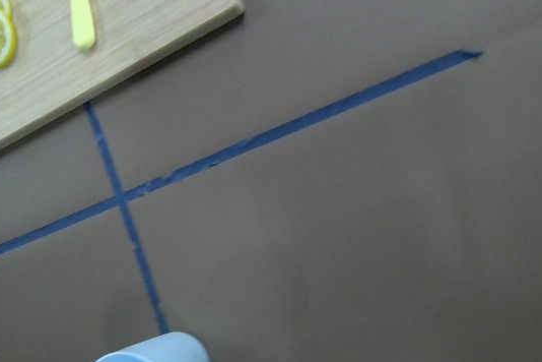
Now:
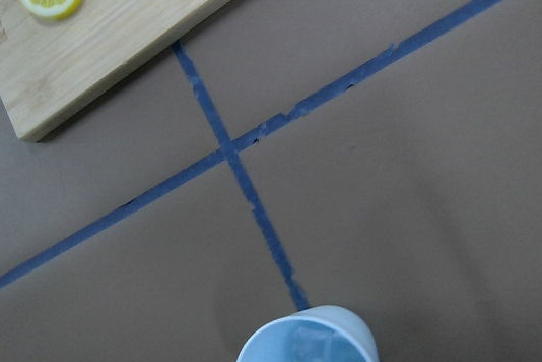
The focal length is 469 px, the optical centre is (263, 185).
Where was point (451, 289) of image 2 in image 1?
[266, 332]
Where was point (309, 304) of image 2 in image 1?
[168, 328]
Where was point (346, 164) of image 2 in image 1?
[204, 225]
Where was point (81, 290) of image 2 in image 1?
[3, 290]
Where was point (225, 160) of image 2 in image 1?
[117, 206]
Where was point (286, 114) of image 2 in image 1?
[165, 178]
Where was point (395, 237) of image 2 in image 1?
[232, 287]
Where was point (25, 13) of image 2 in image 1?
out of view
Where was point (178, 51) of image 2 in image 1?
[89, 110]
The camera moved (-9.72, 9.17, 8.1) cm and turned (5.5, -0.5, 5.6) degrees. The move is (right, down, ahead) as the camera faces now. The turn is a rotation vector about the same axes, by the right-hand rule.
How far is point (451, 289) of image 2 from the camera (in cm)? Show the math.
Same point in image 1: (266, 332)
Lens distortion: small
Corrected for the turn = (266, 332) rotated by (-5.5, 0.5, -5.6) degrees = (287, 382)
Parallax in x = 287 - 451 = -164 px
Pixels from centre = 287 - 263 = 24 px
Depth = (focal length * move right - pixels from centre * move ahead) / parallax = (469 * (-9.72) - 24 * 8.1) / (-164) = (-4558.68 - 194.4) / (-164) = -4753.08 / (-164) = 29.0 cm
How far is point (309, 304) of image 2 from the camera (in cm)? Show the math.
Same point in image 1: (168, 328)
Lens distortion: small
Corrected for the turn = (168, 328) rotated by (-5.5, 0.5, -5.6) degrees = (186, 387)
Parallax in x = 186 - 309 = -123 px
Pixels from centre = 186 - 263 = -77 px
Depth = (focal length * move right - pixels from centre * move ahead) / parallax = (469 * (-9.72) - (-77) * 8.1) / (-123) = (-4558.68 - (-623.7)) / (-123) = -3934.98 / (-123) = 32.0 cm
